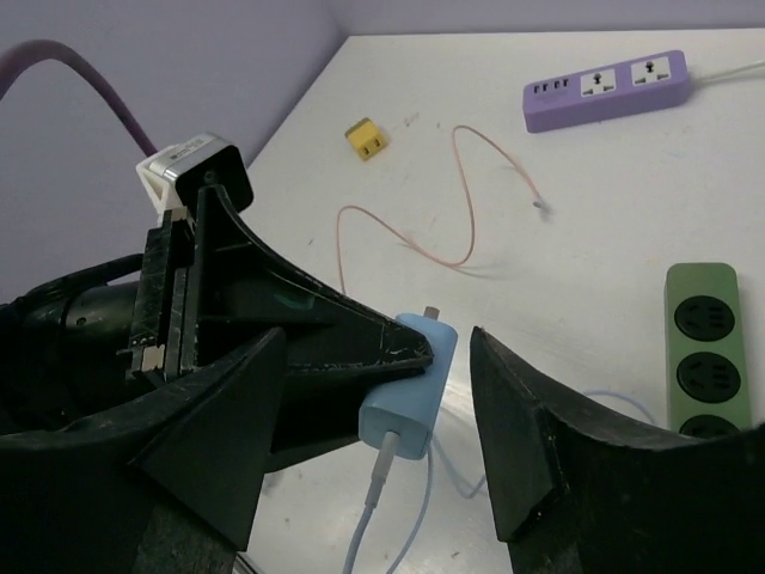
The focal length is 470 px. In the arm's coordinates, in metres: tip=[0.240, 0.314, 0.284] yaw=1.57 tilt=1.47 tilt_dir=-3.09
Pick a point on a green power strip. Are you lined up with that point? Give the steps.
Green power strip: pixel (708, 385)
Where the gripper would land if lowered vertically: (398, 363)
Error right in the picture ≈ 0.125 m
Error up in the picture ≈ 0.052 m (as if seen from straight overhead; perspective puts the point's pixel below the landing spot)
Picture right, in the arm's axes = (cos(yaw), sin(yaw)) = (cos(1.57), sin(1.57)) = (0.001, 1.000)
Picture up, in the arm's axes = (-sin(yaw), cos(yaw)) = (-1.000, 0.001)
Move = error right · picture right + error up · picture up = 0.125 · (0.001, 1.000) + 0.052 · (-1.000, 0.001) = (-0.052, 0.125) m
Goal = tip + move = (0.240, 0.314) + (-0.052, 0.125) = (0.188, 0.439) m
Distance to move = √((-0.052)² + 0.125²) = 0.135 m
Lined up (within 0.02 m)? 0.135 ≥ 0.02, so no
